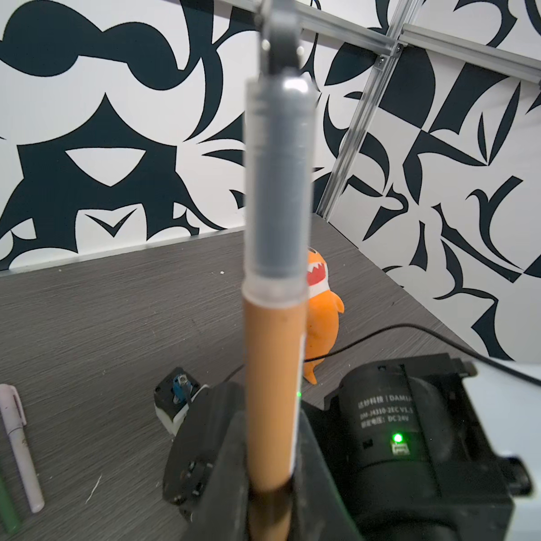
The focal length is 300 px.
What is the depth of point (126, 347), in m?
0.428
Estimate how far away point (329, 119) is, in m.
0.748
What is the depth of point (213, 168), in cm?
62.8
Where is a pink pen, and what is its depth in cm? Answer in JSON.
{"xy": [13, 415], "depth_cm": 32.5}
